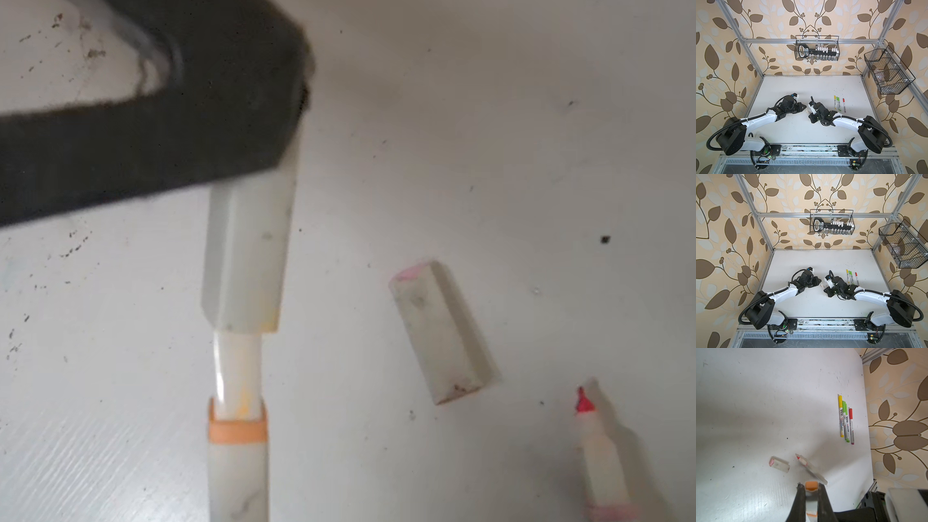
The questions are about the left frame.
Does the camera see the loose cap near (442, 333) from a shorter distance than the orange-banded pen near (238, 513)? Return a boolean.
False

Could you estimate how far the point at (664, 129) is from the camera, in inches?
7.0 in

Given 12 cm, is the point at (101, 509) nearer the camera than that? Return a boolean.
False

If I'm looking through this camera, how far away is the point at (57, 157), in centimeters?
5.4 cm

